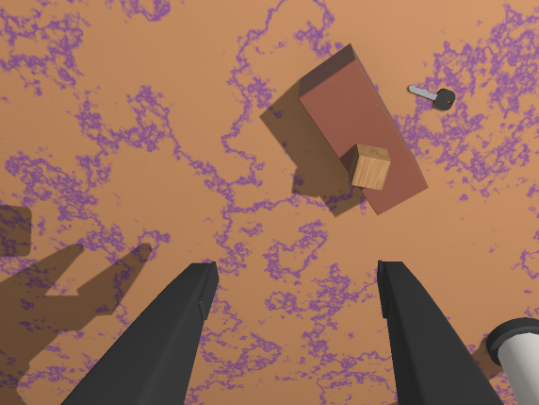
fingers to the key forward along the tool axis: 0.301 meters
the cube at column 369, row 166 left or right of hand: right
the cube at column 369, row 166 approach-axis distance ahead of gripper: 0.211 meters
